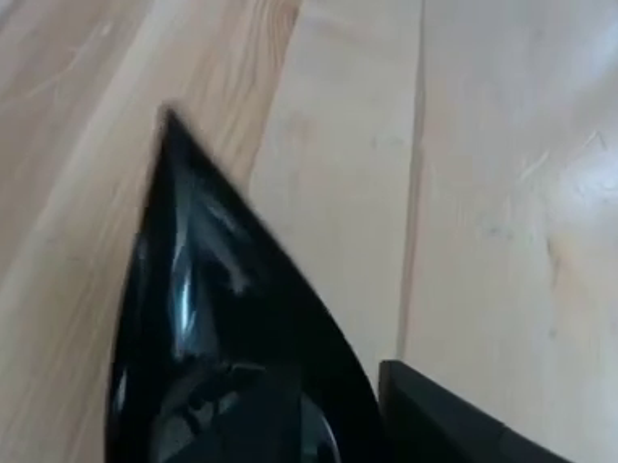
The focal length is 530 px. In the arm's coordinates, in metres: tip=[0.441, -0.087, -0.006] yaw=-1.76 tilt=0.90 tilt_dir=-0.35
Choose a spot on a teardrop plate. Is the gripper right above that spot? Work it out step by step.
Teardrop plate: pixel (204, 350)
Spot straight below the gripper: (339, 392)
Offset right in the picture ≈ -0.029 m
Offset up in the picture ≈ 0.004 m
Picture right, in the arm's axes = (cos(yaw), sin(yaw)) = (cos(-1.76), sin(-1.76)) = (-0.188, -0.982)
Picture up, in the arm's axes = (-sin(yaw), cos(yaw)) = (0.982, -0.188)
Move = offset right · picture right + offset up · picture up = -0.029 · (-0.188, -0.982) + 0.004 · (0.982, -0.188) = (0.009, 0.028) m
Goal = tip + move = (0.441, -0.087) + (0.009, 0.028) = (0.450, -0.059) m
Length of the move = √(0.009² + 0.028²) = 0.029 m
Lined up (within 0.02 m)? 0.029 ≥ 0.02, so no
